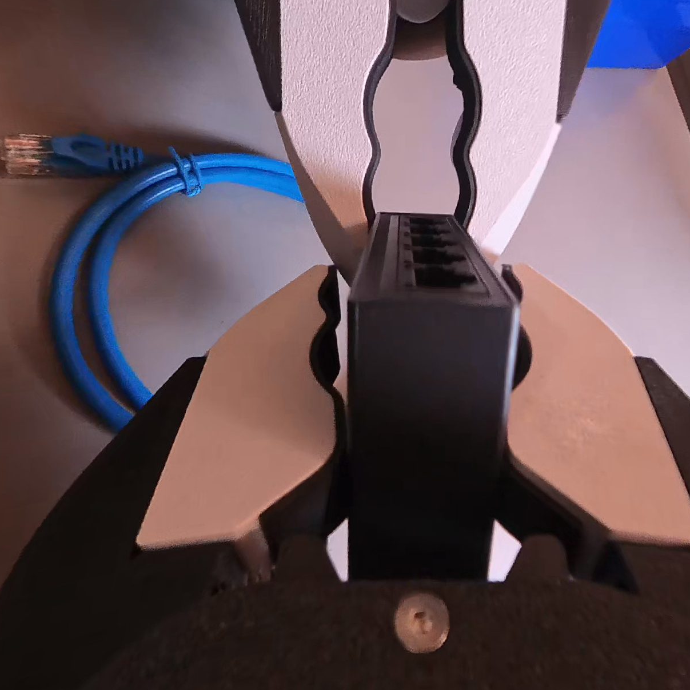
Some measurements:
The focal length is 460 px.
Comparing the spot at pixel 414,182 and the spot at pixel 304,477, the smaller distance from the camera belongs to the spot at pixel 304,477.
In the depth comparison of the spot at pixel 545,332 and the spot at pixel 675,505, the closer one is the spot at pixel 675,505.
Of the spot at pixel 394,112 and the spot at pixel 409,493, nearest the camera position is the spot at pixel 409,493.
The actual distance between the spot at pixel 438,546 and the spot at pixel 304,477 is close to twenty-four millimetres.
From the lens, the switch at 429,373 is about sixty-four millimetres away.
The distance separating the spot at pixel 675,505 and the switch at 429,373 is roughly forty millimetres.
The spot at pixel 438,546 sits seventy-six millimetres from the camera.
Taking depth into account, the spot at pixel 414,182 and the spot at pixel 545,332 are one hundred seventy-two millimetres apart.
